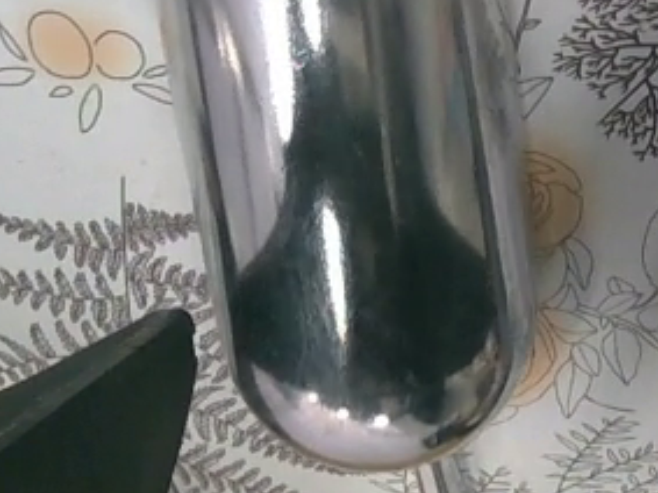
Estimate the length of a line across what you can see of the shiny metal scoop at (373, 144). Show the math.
True span ≈ 5.2 cm
Opposite edges: (191, 178), (518, 118)
Span in pixels = √((518 − 191)² + (178 − 118)²) = 332 px
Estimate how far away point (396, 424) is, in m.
0.137
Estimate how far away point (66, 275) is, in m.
0.189
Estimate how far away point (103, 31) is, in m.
0.150
